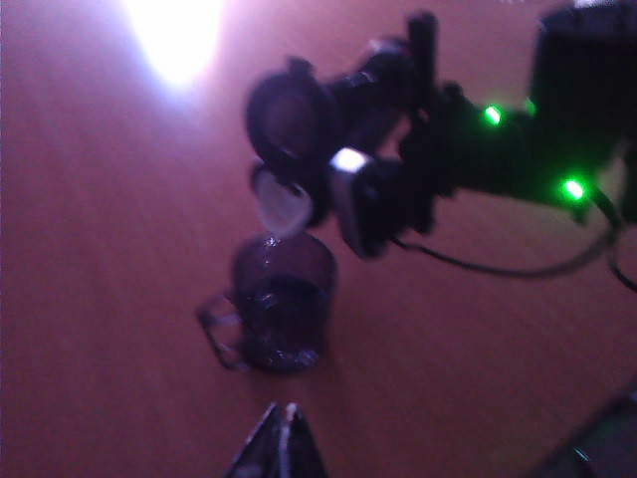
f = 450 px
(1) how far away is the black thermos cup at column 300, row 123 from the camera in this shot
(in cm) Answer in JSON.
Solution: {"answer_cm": 26.3}
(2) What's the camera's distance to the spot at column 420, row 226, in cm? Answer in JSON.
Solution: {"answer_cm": 31.4}
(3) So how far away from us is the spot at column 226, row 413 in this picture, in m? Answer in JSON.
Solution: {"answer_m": 0.345}
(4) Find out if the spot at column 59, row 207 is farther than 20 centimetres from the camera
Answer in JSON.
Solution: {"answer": true}
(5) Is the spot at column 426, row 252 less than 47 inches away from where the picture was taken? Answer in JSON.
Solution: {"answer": true}
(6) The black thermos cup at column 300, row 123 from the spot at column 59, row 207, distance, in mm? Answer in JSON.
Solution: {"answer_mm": 337}
